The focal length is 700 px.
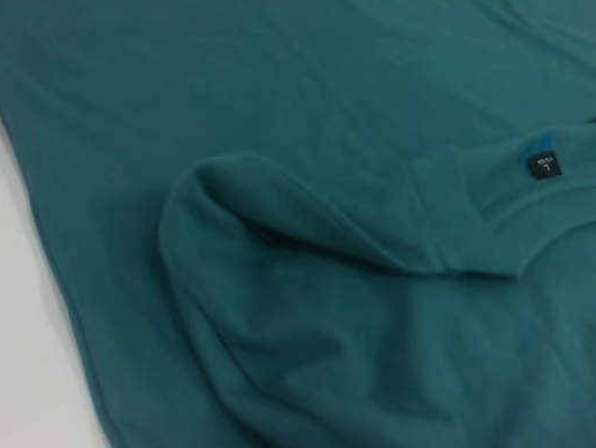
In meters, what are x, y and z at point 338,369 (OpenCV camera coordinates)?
(0.018, 0.064, 0.311)

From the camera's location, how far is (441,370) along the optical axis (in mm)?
326

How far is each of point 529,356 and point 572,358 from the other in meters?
0.021

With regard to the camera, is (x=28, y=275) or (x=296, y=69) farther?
(x=296, y=69)

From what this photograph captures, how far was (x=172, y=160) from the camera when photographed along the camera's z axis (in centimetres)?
38.0

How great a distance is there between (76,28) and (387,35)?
223 mm

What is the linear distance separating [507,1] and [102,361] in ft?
1.541

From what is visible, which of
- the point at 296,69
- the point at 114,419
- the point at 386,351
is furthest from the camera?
the point at 296,69

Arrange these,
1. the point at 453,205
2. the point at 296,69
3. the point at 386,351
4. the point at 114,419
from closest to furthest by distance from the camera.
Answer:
the point at 114,419
the point at 386,351
the point at 453,205
the point at 296,69

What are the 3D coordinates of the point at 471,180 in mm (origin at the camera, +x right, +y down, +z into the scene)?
(102, -26, 417)

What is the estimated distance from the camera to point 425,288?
0.358m

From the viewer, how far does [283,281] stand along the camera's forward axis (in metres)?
0.346

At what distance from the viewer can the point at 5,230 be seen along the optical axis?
1.078ft

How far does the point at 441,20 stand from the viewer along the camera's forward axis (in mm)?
558

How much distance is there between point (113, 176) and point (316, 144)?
12.3 centimetres

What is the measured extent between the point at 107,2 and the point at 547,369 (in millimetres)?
346

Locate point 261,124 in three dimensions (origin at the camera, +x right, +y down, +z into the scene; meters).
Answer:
(-0.022, -0.060, 0.420)

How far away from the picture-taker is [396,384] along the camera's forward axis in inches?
12.44

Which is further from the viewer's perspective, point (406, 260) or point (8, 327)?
point (406, 260)

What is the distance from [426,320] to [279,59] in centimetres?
21.6

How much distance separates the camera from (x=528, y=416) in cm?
32.3

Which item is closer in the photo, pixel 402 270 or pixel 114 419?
pixel 114 419

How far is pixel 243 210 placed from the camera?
0.355m
